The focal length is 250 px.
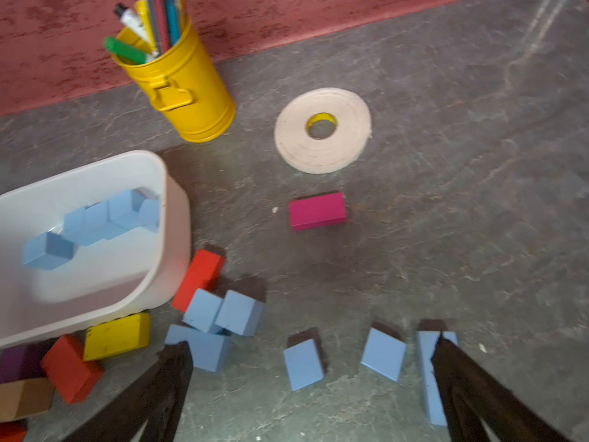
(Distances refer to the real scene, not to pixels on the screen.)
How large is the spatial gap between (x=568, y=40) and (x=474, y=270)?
321mm

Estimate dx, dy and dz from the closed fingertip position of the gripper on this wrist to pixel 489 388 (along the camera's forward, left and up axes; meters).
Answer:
(-0.028, -0.049, 0.005)

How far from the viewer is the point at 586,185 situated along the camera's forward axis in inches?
8.92

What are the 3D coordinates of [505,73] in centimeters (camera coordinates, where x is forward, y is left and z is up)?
(29.3, -26.6, 17.3)

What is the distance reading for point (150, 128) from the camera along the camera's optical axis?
1.304 feet

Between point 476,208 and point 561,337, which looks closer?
point 561,337

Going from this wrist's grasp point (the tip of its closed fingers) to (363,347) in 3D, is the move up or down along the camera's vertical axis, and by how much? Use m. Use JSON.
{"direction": "down", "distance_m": 0.058}

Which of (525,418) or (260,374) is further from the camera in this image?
(260,374)

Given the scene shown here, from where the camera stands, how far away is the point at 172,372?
87 millimetres

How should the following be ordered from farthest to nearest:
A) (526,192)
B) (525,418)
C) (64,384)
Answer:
(64,384), (526,192), (525,418)

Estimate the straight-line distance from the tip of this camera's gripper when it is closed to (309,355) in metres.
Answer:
0.14

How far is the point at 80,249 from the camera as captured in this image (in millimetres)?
332

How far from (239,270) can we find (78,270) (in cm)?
20.8

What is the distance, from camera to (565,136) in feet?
0.81

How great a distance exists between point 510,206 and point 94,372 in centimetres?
44.1

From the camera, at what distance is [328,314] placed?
24.0 centimetres

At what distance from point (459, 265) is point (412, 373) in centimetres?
10.2

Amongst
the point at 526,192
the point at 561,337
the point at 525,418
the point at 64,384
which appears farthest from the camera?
the point at 64,384

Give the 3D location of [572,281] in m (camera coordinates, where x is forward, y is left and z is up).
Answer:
(0.203, -0.243, -0.050)

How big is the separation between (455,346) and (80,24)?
580 millimetres

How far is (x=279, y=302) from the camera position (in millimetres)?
255

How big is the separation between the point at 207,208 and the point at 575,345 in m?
0.38

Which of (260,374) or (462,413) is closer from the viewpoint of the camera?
(462,413)

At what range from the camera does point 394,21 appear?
370mm

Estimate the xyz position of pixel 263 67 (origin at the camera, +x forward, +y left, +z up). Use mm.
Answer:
(395, 49, 227)

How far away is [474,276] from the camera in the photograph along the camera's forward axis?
0.22 meters

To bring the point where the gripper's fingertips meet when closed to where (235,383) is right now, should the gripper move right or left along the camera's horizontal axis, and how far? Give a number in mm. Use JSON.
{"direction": "left", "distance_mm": 61}
